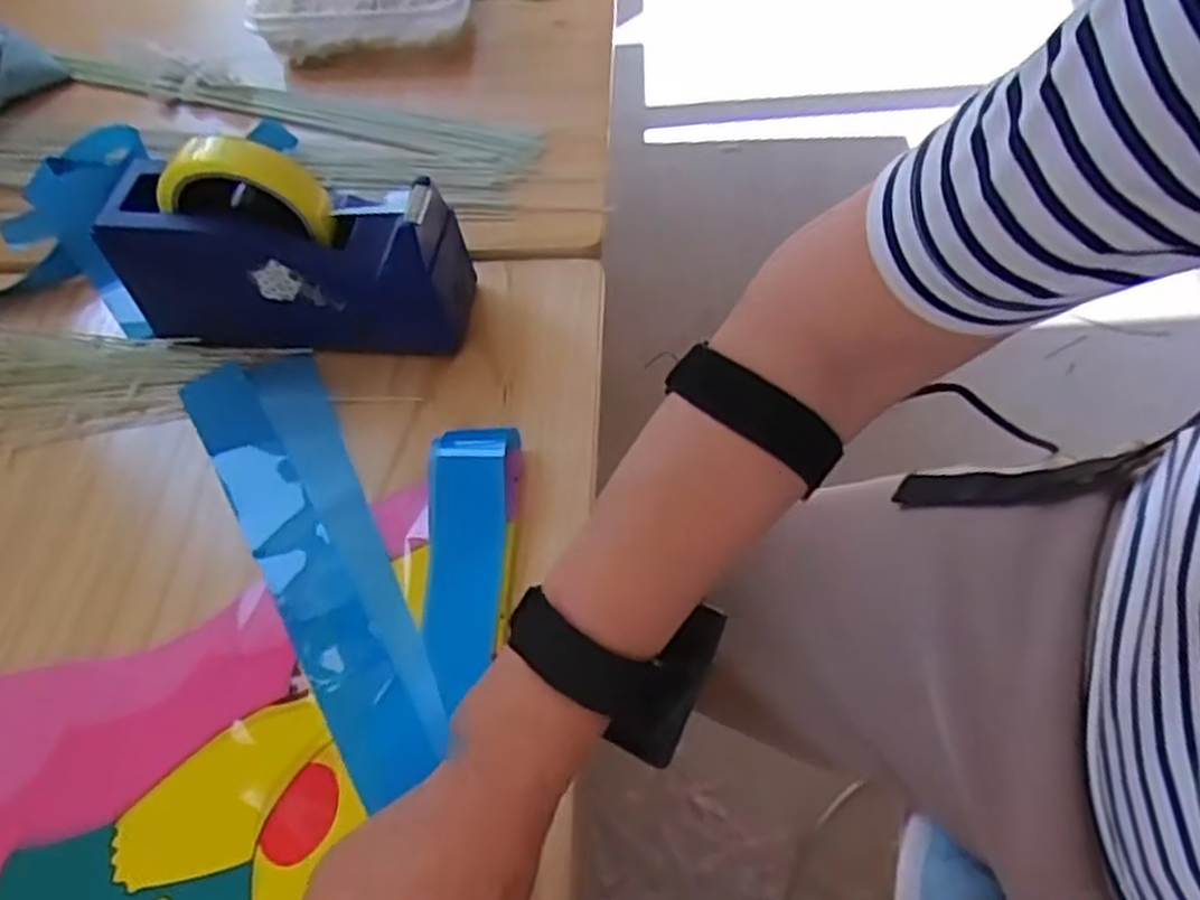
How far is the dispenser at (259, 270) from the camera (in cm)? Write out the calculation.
Opposite edges: (98, 248), (475, 270)
Real span ≈ 22.6 cm
Apparent span = √((475 - 98)² + (270 - 248)²) = 378 px
Focal length ≈ 880 px
Distance = focal length · real span / apparent span = 880 · 22.6 / 378 = 52.6 cm
